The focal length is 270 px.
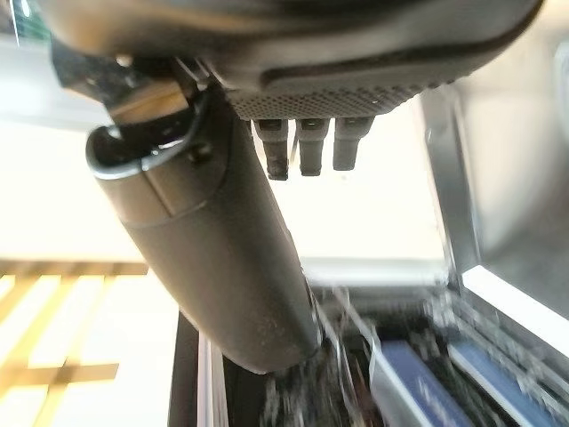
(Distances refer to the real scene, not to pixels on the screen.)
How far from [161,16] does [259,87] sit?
23 millimetres

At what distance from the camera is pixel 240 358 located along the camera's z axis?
0.309ft

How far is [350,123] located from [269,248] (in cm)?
6.8

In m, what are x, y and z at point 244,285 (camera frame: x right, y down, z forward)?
(-0.011, 0.017, 0.074)

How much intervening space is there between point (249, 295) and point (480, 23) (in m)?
0.078

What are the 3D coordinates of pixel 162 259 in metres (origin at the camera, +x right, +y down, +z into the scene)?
(-0.031, 0.009, 0.068)

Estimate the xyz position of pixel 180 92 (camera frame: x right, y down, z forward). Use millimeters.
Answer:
(-20, -25, 52)

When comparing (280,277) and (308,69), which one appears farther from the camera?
(280,277)

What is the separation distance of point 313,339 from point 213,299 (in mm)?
47

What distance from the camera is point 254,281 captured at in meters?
0.075

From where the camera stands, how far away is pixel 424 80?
0.063m

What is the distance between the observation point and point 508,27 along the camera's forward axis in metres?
0.049

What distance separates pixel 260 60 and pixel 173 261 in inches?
1.94

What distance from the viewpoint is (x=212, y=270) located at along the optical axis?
0.225 feet

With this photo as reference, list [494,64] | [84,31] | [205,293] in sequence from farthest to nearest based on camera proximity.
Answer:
1. [494,64]
2. [205,293]
3. [84,31]

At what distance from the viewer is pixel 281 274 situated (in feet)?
0.267

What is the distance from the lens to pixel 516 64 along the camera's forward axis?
28.9cm

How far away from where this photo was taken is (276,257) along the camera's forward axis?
0.078 metres

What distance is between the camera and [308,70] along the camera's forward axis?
0.185 feet

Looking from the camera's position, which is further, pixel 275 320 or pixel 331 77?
pixel 275 320

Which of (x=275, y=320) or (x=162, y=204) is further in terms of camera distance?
(x=275, y=320)

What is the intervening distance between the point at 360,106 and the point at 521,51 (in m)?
0.335

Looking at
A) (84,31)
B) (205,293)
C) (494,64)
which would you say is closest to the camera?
(84,31)
